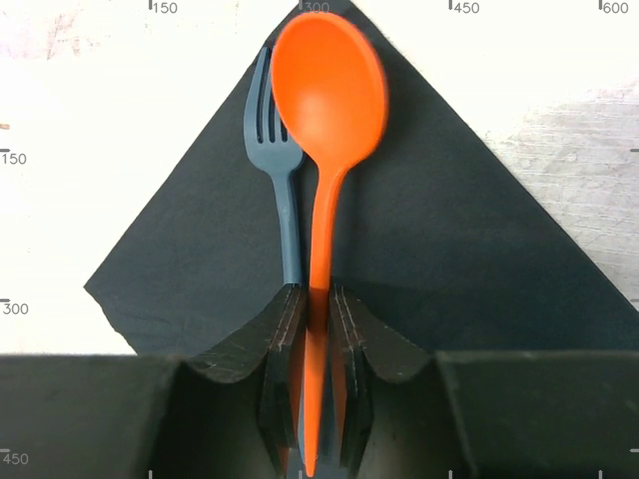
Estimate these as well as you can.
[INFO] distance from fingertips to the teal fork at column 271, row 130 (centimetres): 6.0
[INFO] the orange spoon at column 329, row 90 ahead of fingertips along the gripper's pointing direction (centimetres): 2.8
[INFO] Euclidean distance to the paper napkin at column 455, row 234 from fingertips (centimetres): 5.6
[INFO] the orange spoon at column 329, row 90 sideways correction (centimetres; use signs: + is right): 0.7
